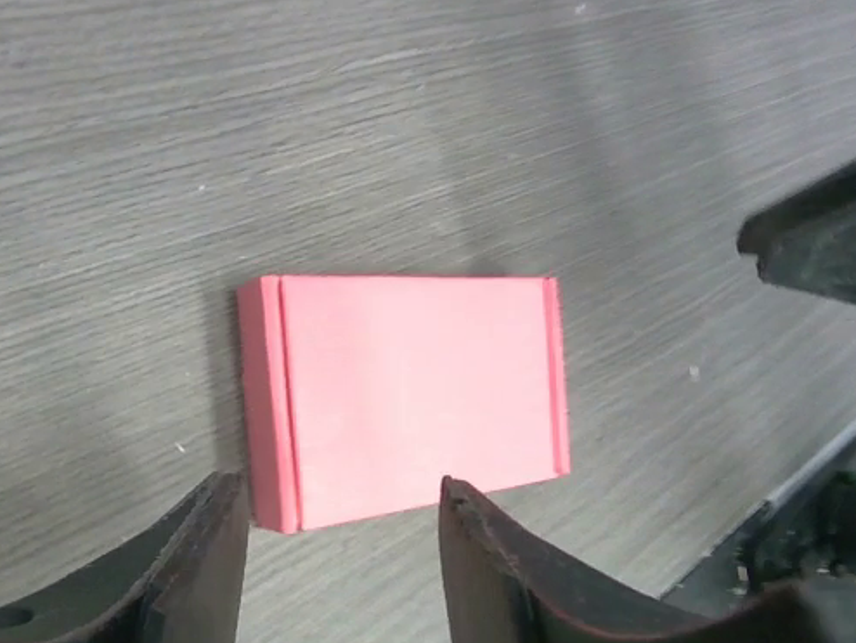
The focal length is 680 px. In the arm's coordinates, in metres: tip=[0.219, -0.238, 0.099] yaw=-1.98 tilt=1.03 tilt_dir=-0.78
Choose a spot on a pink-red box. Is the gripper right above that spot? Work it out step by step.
Pink-red box: pixel (387, 385)
Spot straight below the gripper: (204, 472)
Gap right in the image ~ 0.056 m
Gap up in the image ~ 0.030 m
Image right, in the arm's axes = (cos(yaw), sin(yaw)) = (cos(-1.98), sin(-1.98)) = (-0.398, -0.917)
Image up, in the arm's axes = (-sin(yaw), cos(yaw)) = (0.917, -0.398)
Move = gap right * image right + gap up * image up = 0.056 * (-0.398, -0.917) + 0.030 * (0.917, -0.398) = (0.005, -0.063) m
New position = tip + move = (0.219, -0.238) + (0.005, -0.063) = (0.224, -0.301) m
Distance to move = sqrt(0.005**2 + (-0.063)**2) = 0.063 m
Lined up (within 0.02 m)? 0.063 >= 0.02, so no
